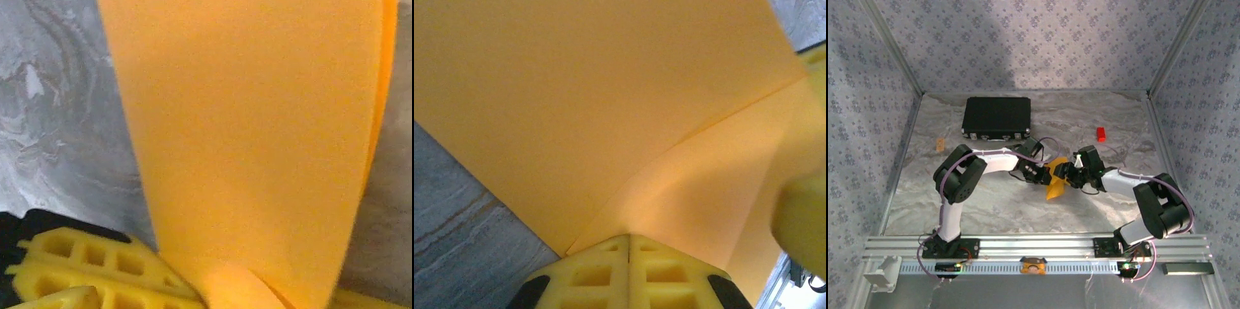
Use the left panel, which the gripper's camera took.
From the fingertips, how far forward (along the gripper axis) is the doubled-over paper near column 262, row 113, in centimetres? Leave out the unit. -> 2.6
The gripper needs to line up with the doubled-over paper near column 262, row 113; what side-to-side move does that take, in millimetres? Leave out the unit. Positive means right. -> +17
